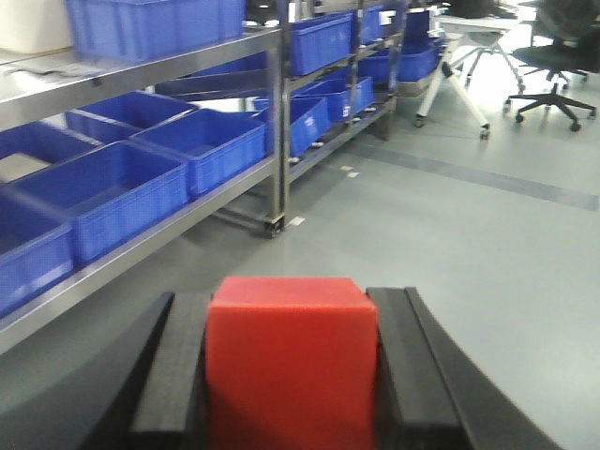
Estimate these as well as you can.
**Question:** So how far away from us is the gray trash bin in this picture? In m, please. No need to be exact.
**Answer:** Not in the image.

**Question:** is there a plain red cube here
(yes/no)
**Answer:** Yes.

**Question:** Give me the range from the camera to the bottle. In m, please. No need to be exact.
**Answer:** No bottle in view.

